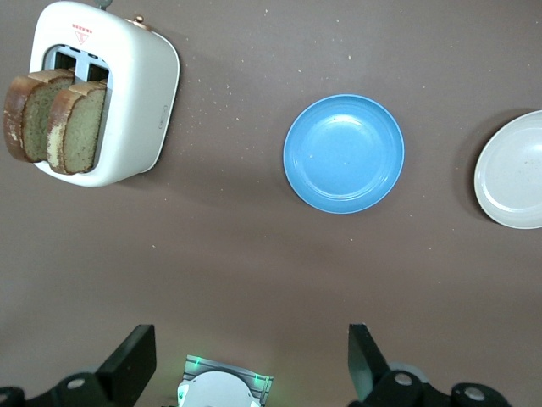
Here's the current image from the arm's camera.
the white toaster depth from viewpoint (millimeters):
426
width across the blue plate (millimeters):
200
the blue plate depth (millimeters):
559
